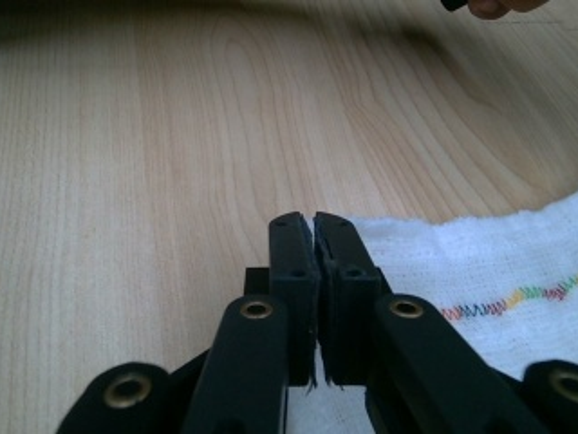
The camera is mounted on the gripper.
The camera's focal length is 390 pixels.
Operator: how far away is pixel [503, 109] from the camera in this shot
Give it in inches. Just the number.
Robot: 8.2
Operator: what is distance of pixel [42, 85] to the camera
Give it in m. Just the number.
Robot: 0.161
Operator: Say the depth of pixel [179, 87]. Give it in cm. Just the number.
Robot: 17.4
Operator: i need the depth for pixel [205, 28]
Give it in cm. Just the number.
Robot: 19.7
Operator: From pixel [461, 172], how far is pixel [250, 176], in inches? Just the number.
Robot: 3.8
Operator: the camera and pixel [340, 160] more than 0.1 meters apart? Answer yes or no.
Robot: yes
